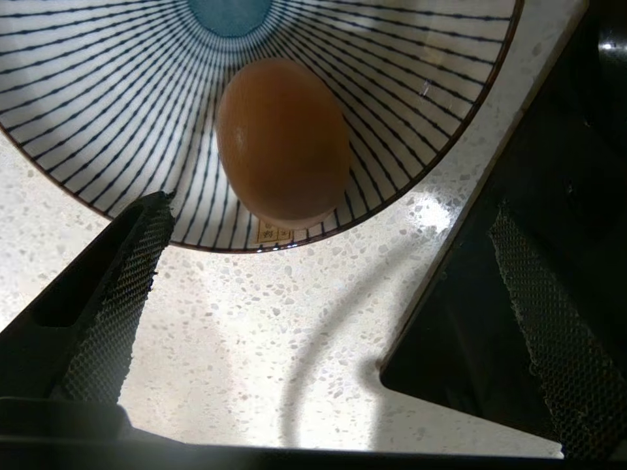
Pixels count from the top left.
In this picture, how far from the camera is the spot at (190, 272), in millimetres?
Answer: 203mm
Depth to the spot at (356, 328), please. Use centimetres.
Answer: 21.4cm
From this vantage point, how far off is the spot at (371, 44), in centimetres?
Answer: 14.5cm
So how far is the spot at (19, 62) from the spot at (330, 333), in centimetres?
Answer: 17.2cm
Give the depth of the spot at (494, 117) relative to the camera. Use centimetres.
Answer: 16.2cm
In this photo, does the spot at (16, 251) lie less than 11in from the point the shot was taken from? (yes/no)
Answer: Yes
